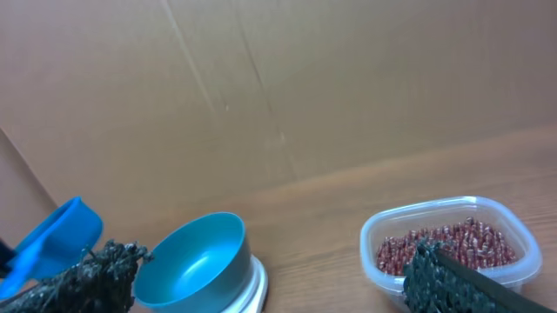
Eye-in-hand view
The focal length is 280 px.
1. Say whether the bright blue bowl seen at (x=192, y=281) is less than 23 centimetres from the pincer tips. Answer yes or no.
No.
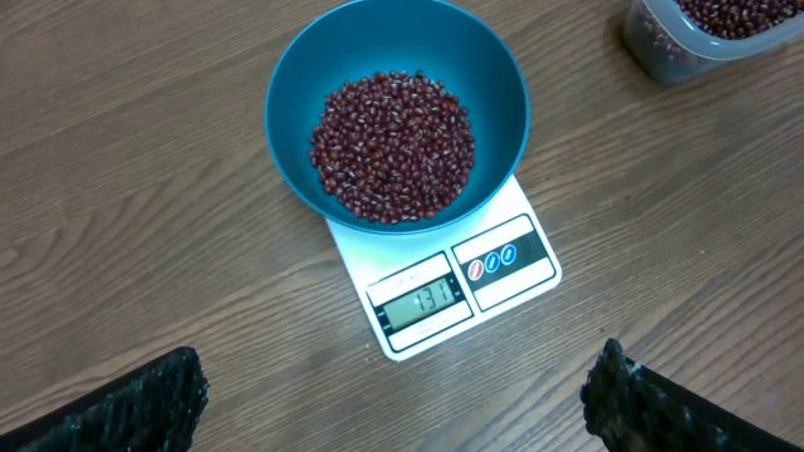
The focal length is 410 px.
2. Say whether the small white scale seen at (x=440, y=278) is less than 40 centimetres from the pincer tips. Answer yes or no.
Yes.
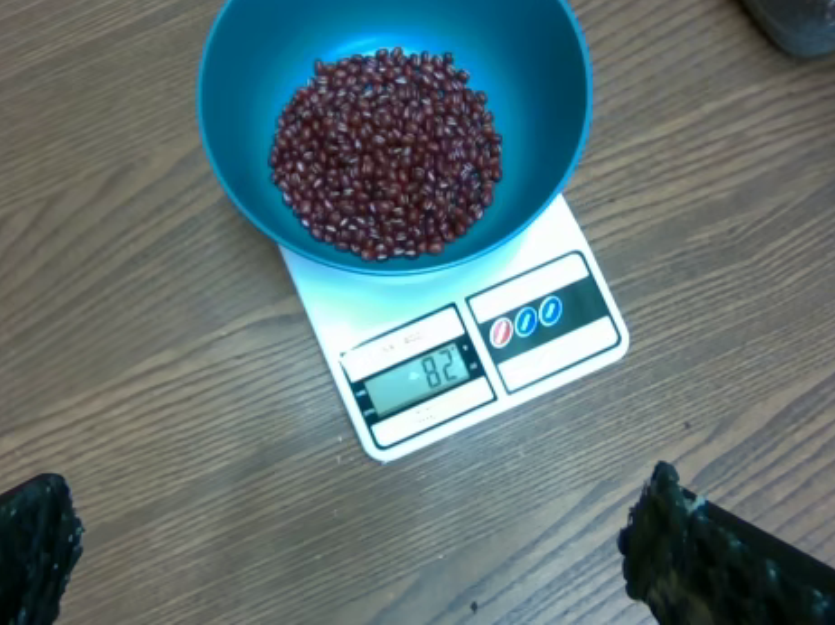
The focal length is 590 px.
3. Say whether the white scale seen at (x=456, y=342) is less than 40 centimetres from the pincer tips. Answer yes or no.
Yes.
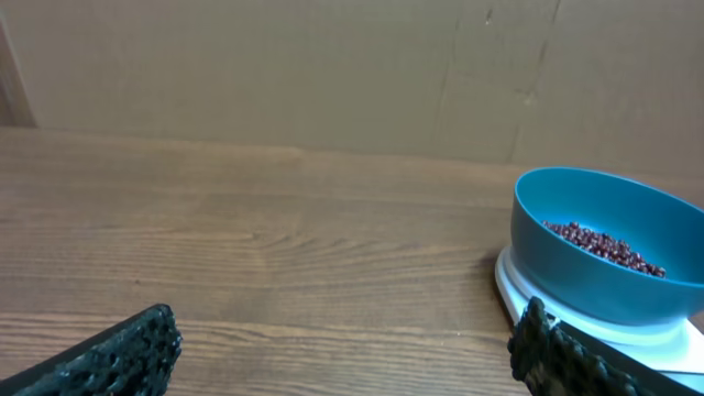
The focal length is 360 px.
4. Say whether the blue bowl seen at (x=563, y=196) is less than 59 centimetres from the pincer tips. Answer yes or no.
Yes.
